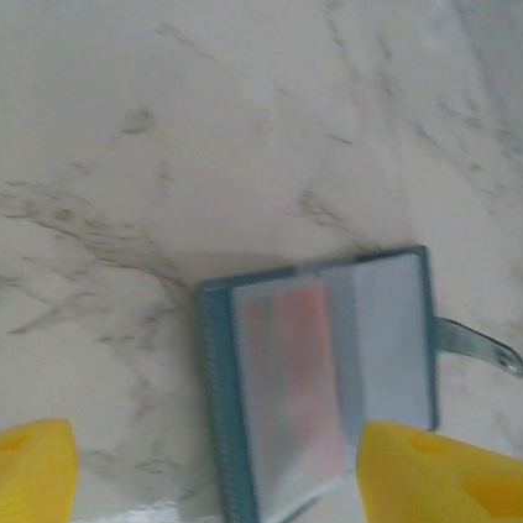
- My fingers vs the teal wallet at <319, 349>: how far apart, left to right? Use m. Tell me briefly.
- That's 0.043 meters to the right.
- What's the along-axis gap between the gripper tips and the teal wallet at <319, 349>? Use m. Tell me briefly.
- Around 0.102 meters forward.
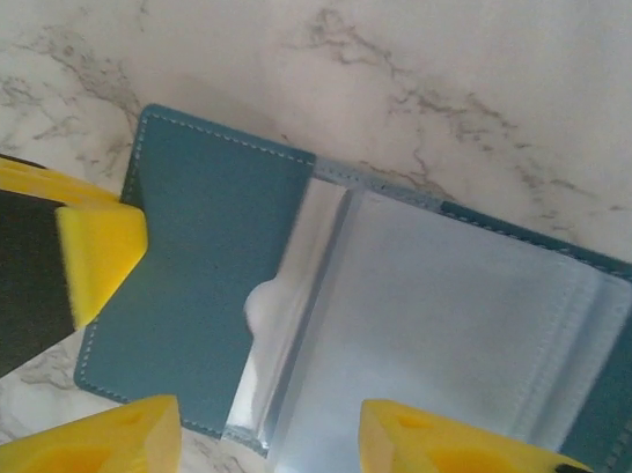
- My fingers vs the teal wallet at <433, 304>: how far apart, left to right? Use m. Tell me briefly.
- That's 0.045 meters to the right.
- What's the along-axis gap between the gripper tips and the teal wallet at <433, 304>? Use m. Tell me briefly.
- Around 0.038 meters forward.
